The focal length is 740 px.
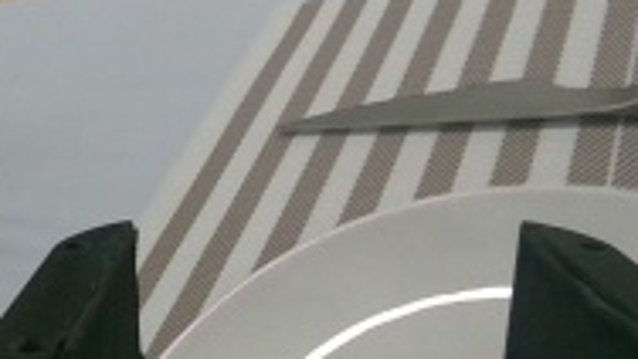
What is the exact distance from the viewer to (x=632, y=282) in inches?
3.25

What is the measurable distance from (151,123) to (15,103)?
0.108m

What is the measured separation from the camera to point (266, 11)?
36.9 cm

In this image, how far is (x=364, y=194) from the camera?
0.253 metres

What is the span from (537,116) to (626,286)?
0.579ft

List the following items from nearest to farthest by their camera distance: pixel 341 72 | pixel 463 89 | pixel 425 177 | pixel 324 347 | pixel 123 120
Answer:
pixel 324 347
pixel 425 177
pixel 463 89
pixel 341 72
pixel 123 120

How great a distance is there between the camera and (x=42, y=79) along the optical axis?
40.1cm

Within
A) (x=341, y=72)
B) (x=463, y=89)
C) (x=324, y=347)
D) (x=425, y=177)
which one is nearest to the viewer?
(x=324, y=347)

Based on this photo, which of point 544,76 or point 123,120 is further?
point 123,120

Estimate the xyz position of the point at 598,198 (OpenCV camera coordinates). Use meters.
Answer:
(0.074, 0.005, 0.204)

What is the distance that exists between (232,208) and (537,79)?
0.384 feet

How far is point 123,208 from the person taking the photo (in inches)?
11.48

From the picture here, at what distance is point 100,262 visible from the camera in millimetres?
86

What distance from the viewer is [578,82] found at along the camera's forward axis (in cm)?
26.1

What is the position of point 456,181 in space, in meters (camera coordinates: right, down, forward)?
(0.044, 0.001, 0.245)

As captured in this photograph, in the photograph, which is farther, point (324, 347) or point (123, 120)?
point (123, 120)

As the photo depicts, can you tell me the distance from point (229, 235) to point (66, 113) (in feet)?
0.495

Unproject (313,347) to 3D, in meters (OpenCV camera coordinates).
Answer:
(-0.002, 0.048, 0.207)

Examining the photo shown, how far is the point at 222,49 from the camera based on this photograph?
358 mm

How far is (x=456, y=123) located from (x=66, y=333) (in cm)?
21.1

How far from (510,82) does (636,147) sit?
0.053 m

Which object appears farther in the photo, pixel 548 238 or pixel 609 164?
pixel 609 164

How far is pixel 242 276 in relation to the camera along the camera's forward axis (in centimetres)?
24.4
